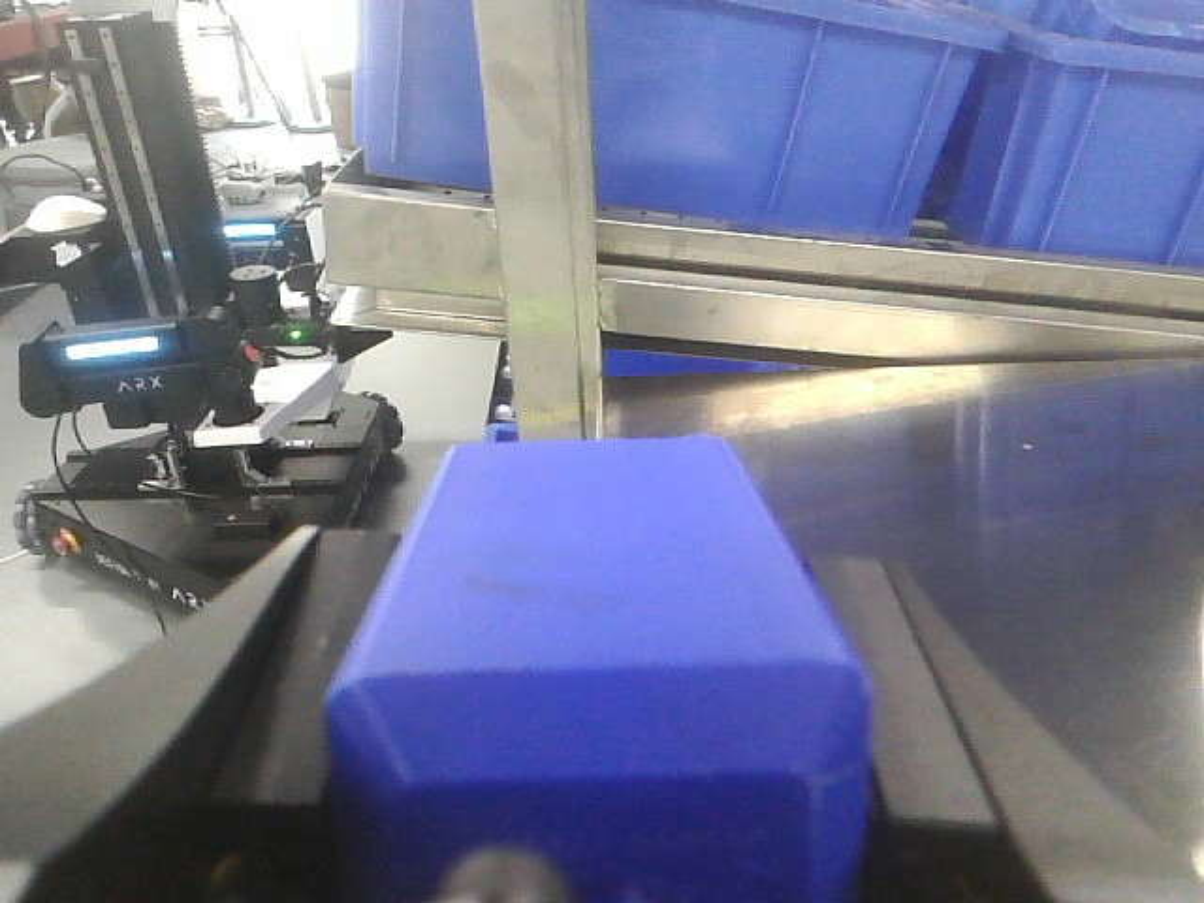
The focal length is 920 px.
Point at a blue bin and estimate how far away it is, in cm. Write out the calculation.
Pixel: (599, 672)
Endpoints: (341, 669), (864, 669)
Size in pixels = 864 − 341 = 523 px
Physical size ≈ 4.0 cm
Depth = focal length × physical size ÷ size in pixels = 920 × 4.0 ÷ 523 = 7.0 cm
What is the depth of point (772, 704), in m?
0.070
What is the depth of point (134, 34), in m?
1.242
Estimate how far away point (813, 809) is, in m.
0.068
